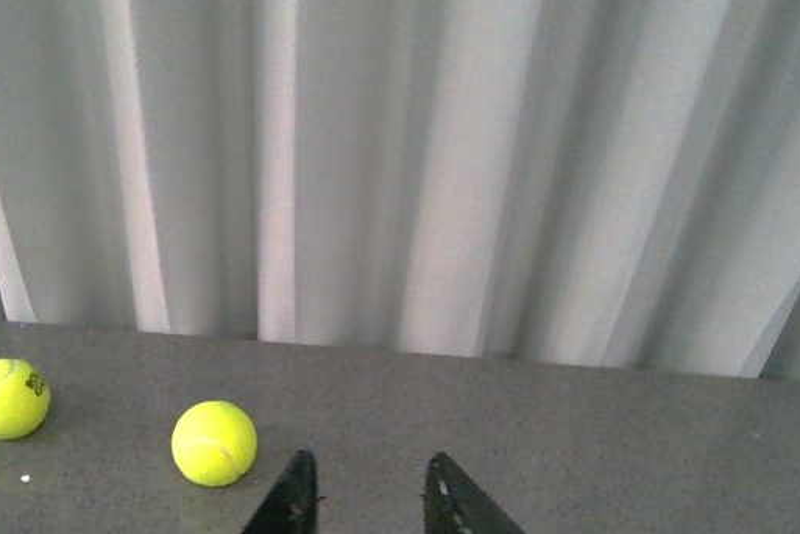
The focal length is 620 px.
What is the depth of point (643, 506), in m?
0.506
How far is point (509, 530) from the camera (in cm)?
7.8
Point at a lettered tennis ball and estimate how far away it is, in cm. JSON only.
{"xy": [215, 442], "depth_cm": 47.3}
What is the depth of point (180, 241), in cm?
64.5
